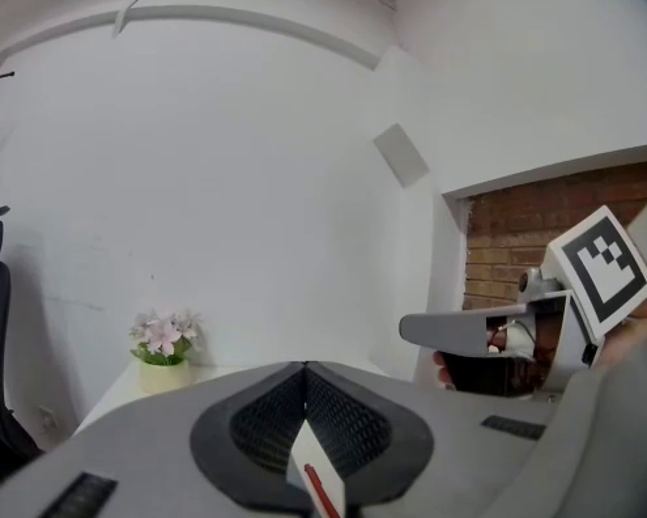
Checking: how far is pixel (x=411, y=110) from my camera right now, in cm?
About 66.9 centimeters.
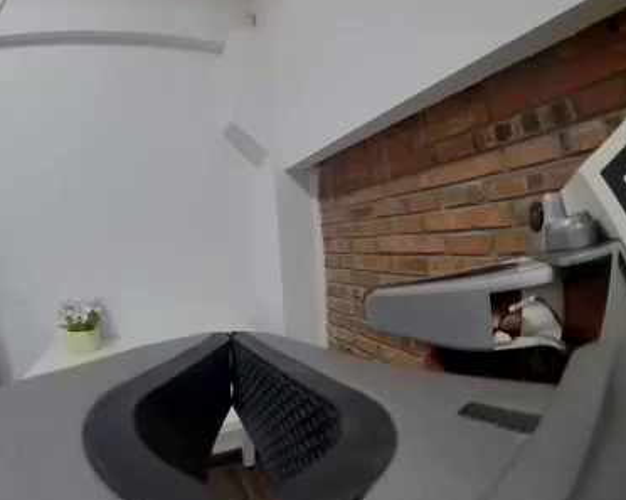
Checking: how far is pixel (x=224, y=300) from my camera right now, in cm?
About 109.9 centimeters.
